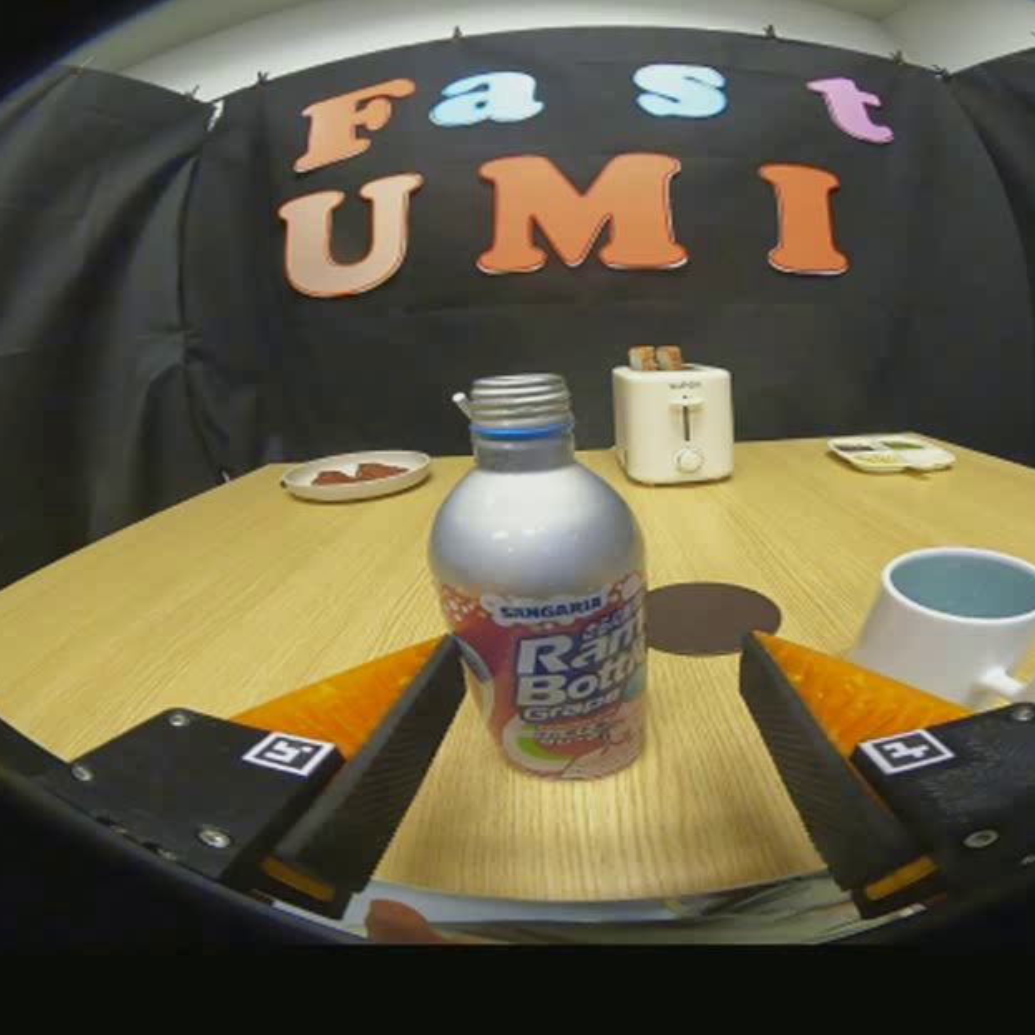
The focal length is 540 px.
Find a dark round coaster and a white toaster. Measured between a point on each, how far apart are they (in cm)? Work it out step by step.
Dark round coaster: at (710, 615), depth ~ 29.7 cm
White toaster: at (675, 419), depth ~ 59.8 cm
Offset in the image plane ~ 15.7 cm
Depth offset = 59.8 - 29.7 = 30.1 cm
Distance = sqrt(offset in the image plane**2 + depth offset**2) = sqrt(15.7**2 + 30.1**2) = 33.9 cm
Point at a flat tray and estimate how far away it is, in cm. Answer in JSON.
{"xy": [891, 454], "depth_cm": 61.1}
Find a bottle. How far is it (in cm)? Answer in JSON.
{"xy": [544, 585], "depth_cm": 13.7}
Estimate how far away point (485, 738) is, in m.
0.200
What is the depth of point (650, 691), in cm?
22.9
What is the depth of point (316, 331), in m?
0.855
